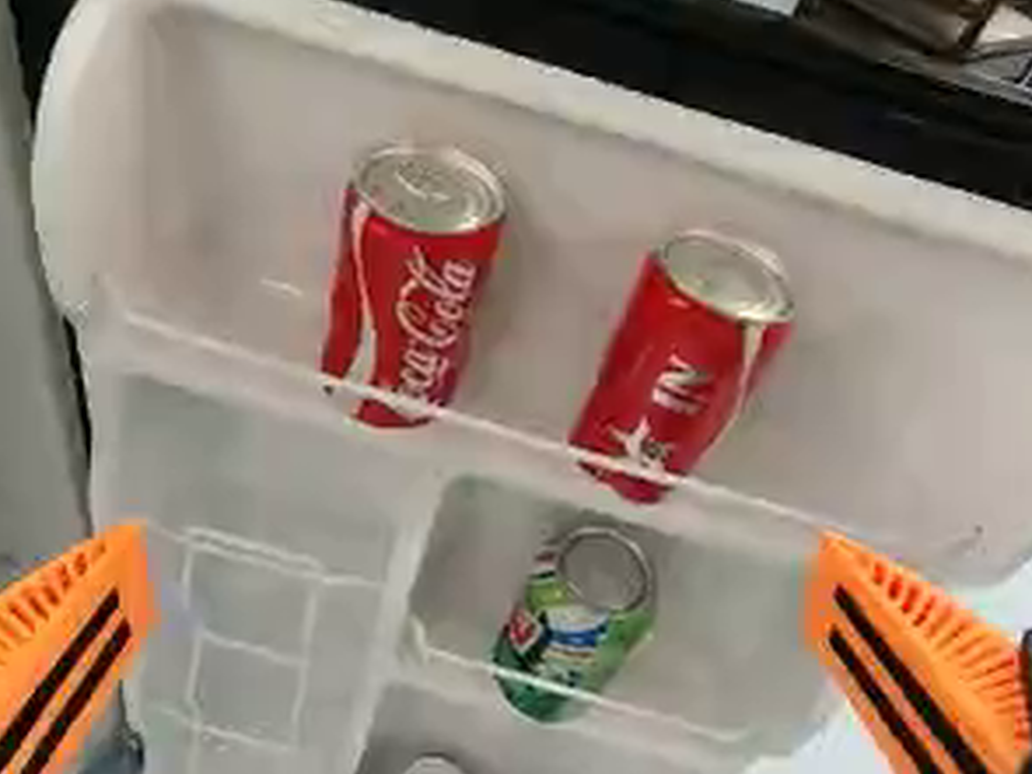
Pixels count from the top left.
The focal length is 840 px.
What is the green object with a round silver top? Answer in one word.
Can
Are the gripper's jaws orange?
Yes, they are.
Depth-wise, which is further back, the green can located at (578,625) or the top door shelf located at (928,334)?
the green can
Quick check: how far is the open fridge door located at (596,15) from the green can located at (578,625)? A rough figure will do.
278 mm
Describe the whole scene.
The view looks down into pale shelves or bins holding several drink containers, with a clear plastic front edge on the shelves. Orange gripper jaws with black stripes reach in from the lower left and lower right. A dark area runs across the top right.
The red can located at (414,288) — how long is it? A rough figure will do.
108 mm
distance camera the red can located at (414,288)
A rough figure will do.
291 mm
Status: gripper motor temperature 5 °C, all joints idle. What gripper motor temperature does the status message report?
5 °C
